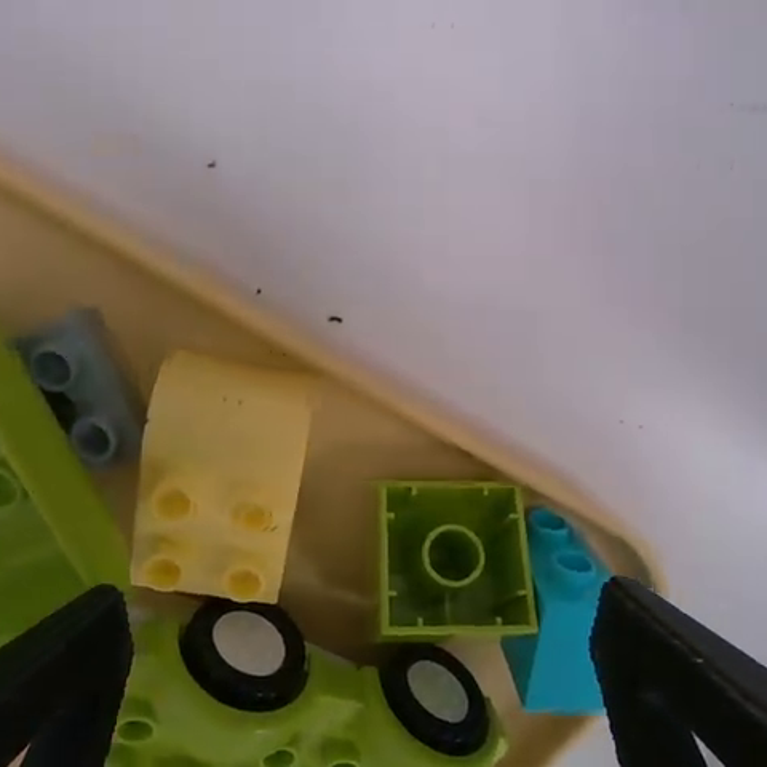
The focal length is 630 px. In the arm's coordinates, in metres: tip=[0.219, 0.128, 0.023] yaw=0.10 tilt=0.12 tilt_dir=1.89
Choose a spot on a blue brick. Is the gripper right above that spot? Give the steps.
Blue brick: pixel (568, 615)
Where the gripper would land: (368, 461)
Offset right in the picture ≈ 0.041 m
Offset up in the picture ≈ -0.022 m
Picture right, in the arm's axes = (cos(yaw), sin(yaw)) = (cos(0.10), sin(0.10)) = (0.995, 0.100)
Picture up, in the arm's axes = (-sin(yaw), cos(yaw)) = (-0.100, 0.995)
Move = offset right × picture right + offset up × picture up = 0.041 × (0.995, 0.100) + (-0.022) × (-0.100, 0.995) = (0.043, -0.018) m
Goal = tip + move = (0.219, 0.128) + (0.043, -0.018) = (0.262, 0.110) m
Distance to move = √(0.043² + (-0.018)²) = 0.047 m
Lined up (within 0.02 m)? 0.047 ≥ 0.02, so no
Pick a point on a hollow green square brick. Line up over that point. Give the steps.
Hollow green square brick: pixel (454, 561)
Where the gripper would land: (368, 461)
Offset right in the picture ≈ 0.019 m
Offset up in the picture ≈ -0.019 m
Picture right, in the arm's axes = (cos(yaw), sin(yaw)) = (cos(0.10), sin(0.10)) = (0.995, 0.100)
Picture up, in the arm's axes = (-sin(yaw), cos(yaw)) = (-0.100, 0.995)
Move = offset right × picture right + offset up × picture up = 0.019 × (0.995, 0.100) + (-0.019) × (-0.100, 0.995) = (0.021, -0.017) m
Goal = tip + move = (0.219, 0.128) + (0.021, -0.017) = (0.240, 0.111) m
Distance to move = √(0.021² + (-0.017)²) = 0.027 m
Already lined up (within 0.02 m)? 0.027 ≥ 0.02, so no
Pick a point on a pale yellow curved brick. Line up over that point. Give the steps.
Pale yellow curved brick: pixel (222, 473)
Where the gripper would land: (368, 461)
Offset right in the picture ≈ -0.028 m
Offset up in the picture ≈ 0.008 m
Picture right, in the arm's axes = (cos(yaw), sin(yaw)) = (cos(0.10), sin(0.10)) = (0.995, 0.100)
Picture up, in the arm's axes = (-sin(yaw), cos(yaw)) = (-0.100, 0.995)
Move = offset right × picture right + offset up × picture up = -0.028 × (0.995, 0.100) + 0.008 × (-0.100, 0.995) = (-0.029, 0.005) m
Goal = tip + move = (0.219, 0.128) + (-0.029, 0.005) = (0.190, 0.133) m
Distance to move = √((-0.029)² + 0.005²) = 0.029 m
Already lined up (within 0.02 m)? 0.029 ≥ 0.02, so no
